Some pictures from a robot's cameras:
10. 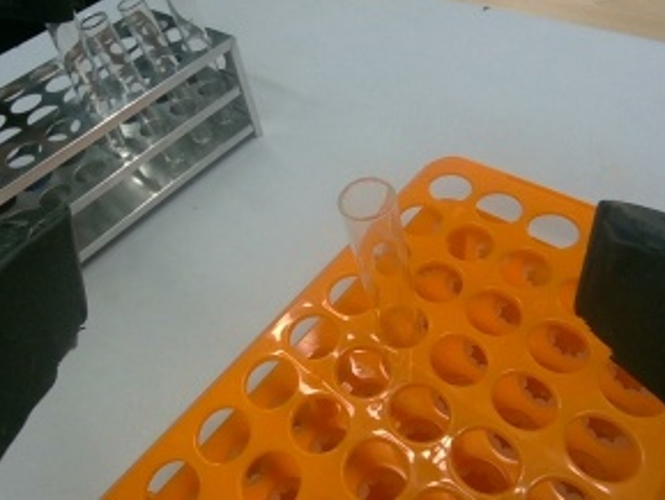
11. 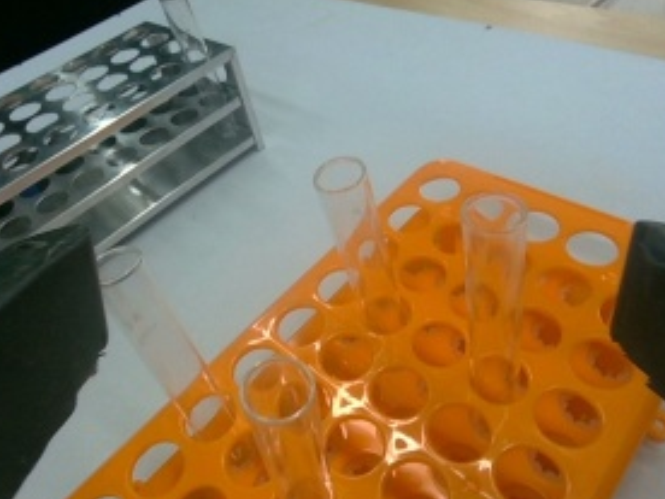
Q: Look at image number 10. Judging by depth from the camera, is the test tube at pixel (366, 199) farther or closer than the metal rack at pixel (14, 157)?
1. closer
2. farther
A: 1.
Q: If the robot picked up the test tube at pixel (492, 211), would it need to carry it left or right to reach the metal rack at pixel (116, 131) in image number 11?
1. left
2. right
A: 1.
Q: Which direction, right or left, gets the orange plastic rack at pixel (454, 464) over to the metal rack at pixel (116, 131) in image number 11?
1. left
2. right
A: 1.
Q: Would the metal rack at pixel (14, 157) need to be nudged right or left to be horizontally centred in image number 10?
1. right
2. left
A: 1.
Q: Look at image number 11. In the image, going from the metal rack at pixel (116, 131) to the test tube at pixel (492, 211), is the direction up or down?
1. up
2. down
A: 2.
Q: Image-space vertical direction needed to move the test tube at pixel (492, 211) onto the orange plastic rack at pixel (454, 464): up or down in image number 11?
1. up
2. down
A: 2.
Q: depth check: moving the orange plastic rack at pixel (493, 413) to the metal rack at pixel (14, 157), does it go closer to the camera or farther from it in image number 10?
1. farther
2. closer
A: 1.
